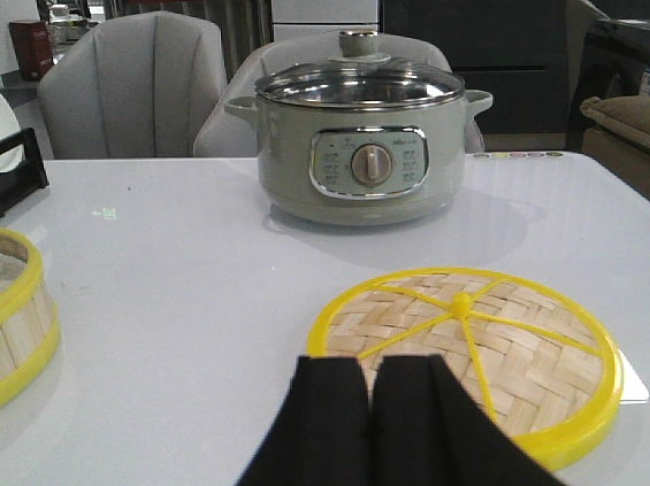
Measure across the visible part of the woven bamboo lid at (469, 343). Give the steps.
Real size ≈ 21.5 cm
Edge pixels: (348, 290), (616, 407)
Apparent size = √((616 − 348)² + (407 − 290)²) = 292 px
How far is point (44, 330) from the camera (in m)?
0.42
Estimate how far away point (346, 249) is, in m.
0.59
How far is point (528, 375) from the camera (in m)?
0.36
